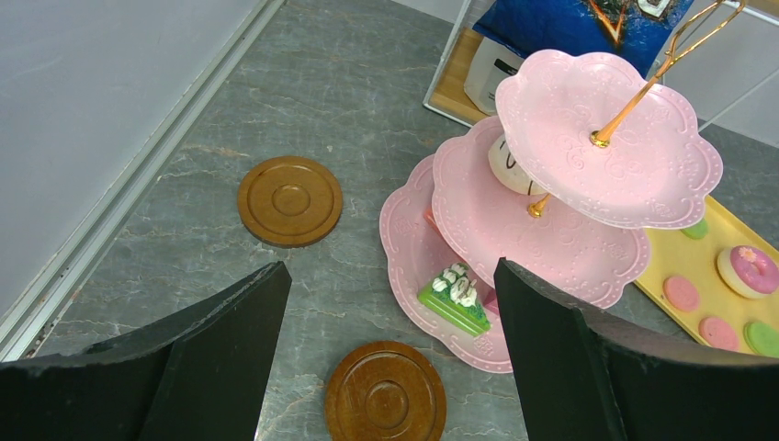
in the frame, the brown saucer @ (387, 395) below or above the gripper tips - below
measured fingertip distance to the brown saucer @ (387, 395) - 10 inches
